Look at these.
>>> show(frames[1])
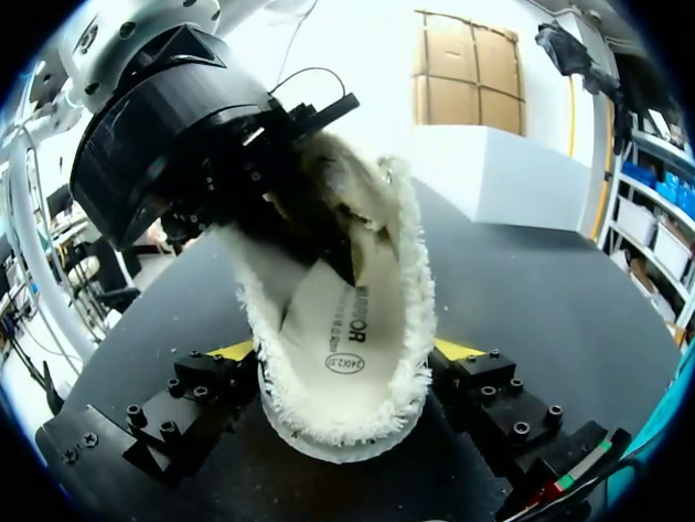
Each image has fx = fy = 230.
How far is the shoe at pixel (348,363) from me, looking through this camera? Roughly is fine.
approximately 0.10 m
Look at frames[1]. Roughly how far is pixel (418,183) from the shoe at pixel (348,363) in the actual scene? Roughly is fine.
approximately 0.50 m
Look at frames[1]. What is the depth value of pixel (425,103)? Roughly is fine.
approximately 1.07 m
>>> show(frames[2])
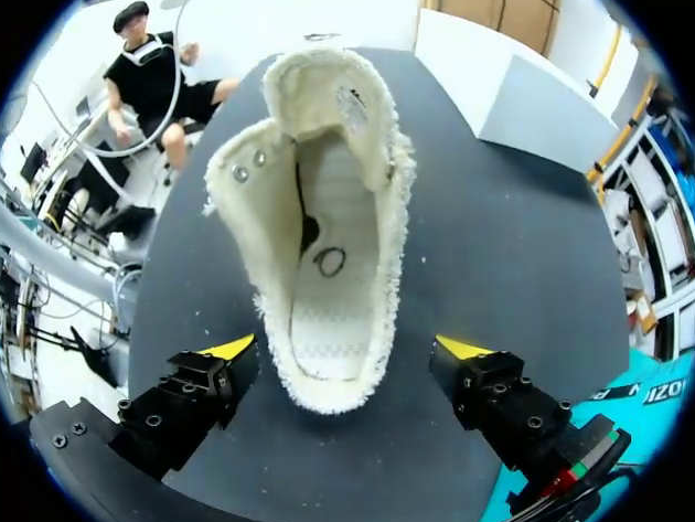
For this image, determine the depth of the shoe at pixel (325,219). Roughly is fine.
approximately 0.19 m
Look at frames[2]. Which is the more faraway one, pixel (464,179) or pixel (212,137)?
pixel (212,137)
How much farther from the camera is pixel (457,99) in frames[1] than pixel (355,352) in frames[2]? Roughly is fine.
0.89 m
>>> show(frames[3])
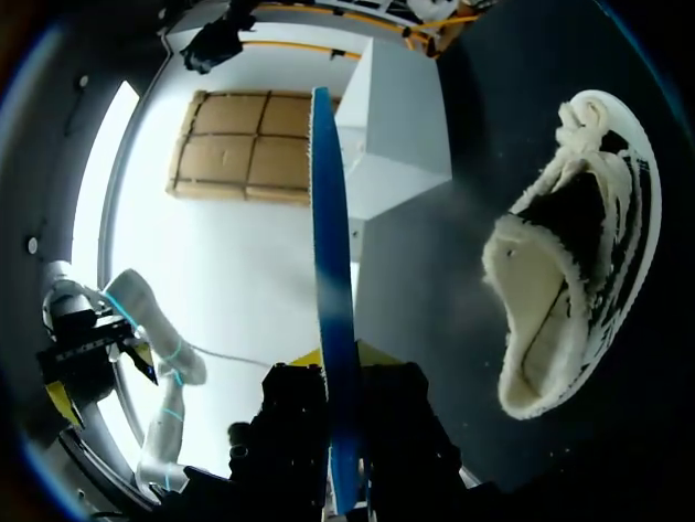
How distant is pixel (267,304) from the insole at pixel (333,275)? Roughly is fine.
approximately 1.44 m
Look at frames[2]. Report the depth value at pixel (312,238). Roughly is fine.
approximately 0.18 m
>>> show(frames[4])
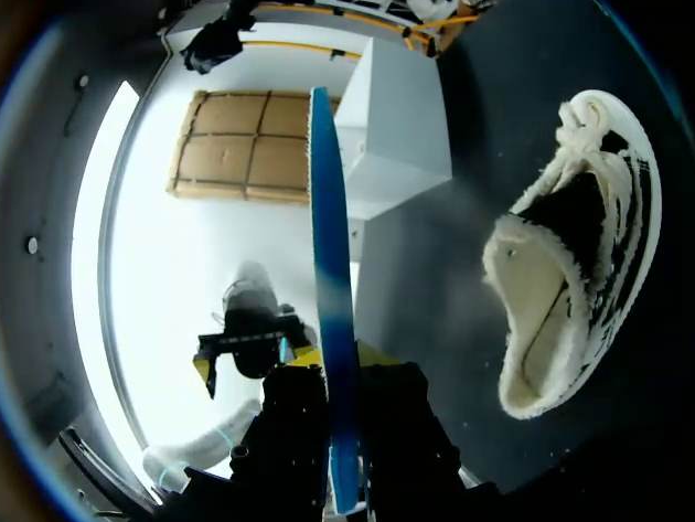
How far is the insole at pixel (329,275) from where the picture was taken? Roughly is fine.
approximately 0.07 m
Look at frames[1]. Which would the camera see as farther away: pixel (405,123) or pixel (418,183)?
pixel (405,123)
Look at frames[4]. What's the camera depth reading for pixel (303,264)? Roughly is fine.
approximately 1.45 m
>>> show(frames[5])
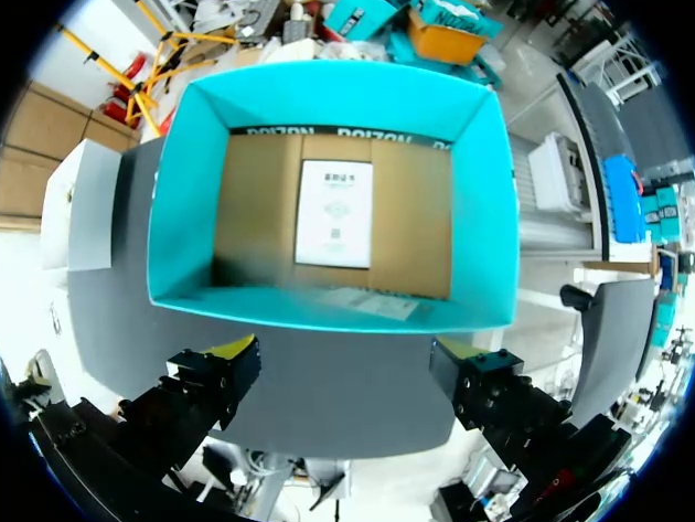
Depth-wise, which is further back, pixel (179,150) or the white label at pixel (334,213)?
the white label at pixel (334,213)
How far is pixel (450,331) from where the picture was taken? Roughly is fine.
approximately 0.19 m
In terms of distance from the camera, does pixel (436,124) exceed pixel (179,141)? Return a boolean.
true
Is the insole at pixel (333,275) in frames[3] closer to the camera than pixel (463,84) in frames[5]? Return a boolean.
true
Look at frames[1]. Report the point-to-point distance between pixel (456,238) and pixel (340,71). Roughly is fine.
approximately 1.40 m
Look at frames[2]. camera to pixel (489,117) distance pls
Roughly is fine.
approximately 0.21 m
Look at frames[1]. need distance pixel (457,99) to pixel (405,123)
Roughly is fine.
approximately 0.37 m
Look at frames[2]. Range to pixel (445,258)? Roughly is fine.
approximately 0.18 m
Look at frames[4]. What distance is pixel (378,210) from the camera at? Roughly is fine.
approximately 0.55 m
